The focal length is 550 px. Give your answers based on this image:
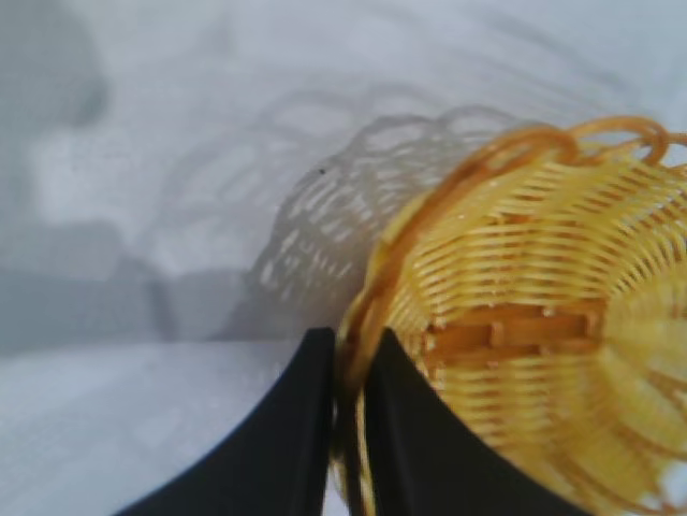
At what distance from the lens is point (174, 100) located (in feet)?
0.452

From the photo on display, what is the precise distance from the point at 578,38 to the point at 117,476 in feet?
0.665

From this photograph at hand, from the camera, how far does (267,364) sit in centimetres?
16.3

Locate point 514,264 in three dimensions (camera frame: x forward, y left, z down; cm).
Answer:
(17.2, -5.1, 0.7)

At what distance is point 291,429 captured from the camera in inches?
3.19

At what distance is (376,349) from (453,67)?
0.353 feet

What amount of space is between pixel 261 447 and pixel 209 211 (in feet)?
0.273

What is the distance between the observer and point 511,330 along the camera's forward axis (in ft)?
0.577

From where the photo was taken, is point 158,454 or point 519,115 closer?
point 158,454

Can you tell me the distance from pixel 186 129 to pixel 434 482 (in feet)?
0.349

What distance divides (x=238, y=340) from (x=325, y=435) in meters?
0.082

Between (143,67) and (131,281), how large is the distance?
52 millimetres

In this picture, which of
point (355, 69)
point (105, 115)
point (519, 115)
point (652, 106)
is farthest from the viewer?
point (652, 106)

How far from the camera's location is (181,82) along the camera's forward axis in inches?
5.43

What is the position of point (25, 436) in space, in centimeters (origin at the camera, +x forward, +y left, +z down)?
(13.3, 7.7, 4.6)

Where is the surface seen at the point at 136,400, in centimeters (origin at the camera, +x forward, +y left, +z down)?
(14.5, 5.6, 4.1)

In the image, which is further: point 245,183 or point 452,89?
point 452,89

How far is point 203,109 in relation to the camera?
0.465ft

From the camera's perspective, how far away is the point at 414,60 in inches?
6.72

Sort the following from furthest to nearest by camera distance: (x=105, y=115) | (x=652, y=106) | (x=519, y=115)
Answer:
(x=652, y=106) > (x=519, y=115) > (x=105, y=115)

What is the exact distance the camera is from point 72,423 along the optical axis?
13.8 centimetres

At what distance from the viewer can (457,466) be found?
0.235 feet

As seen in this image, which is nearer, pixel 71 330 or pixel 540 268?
pixel 71 330
